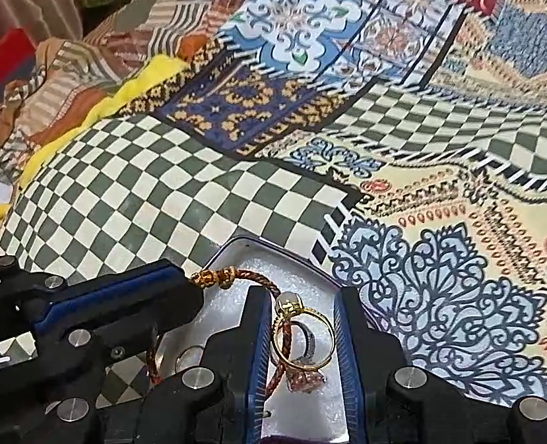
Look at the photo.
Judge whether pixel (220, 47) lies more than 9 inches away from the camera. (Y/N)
Y.

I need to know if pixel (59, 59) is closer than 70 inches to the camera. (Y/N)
Y.

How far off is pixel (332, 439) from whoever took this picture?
Looks like 5.0 inches.

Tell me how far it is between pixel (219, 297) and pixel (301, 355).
About 1.9 inches.

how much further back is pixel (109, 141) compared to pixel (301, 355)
By about 4.3 inches.

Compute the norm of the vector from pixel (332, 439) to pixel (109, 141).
Just about 9.2 inches.

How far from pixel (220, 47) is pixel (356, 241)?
9.4 inches or so.

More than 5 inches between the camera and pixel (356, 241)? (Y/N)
Y.

